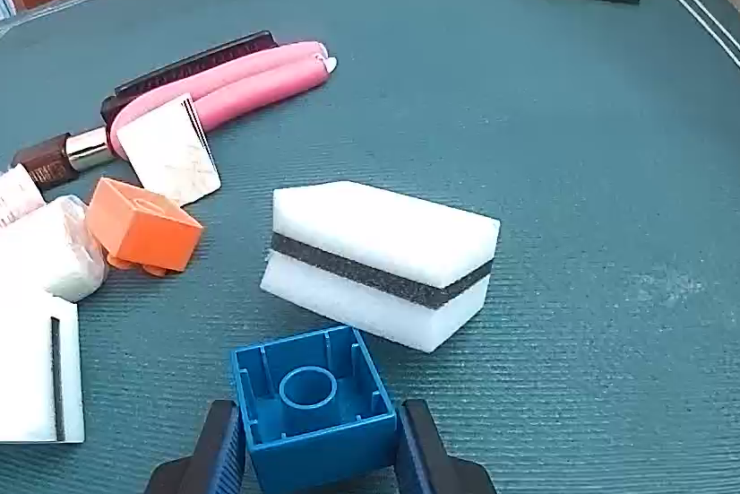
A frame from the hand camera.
Prompt: A sideways reach starts at the orange brick located at x=141, y=229 and ends at the white sponge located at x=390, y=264. Which image direction is that, right or left?
Response: right

Prompt: To slide the orange brick located at x=141, y=229 toward the centre of the photo, which side of it should you push on, right or left?
Response: left

Prompt: Pulled directly away from the camera, would the orange brick located at x=141, y=229 lead the way ahead of the blue brick located at x=320, y=419?
Response: yes

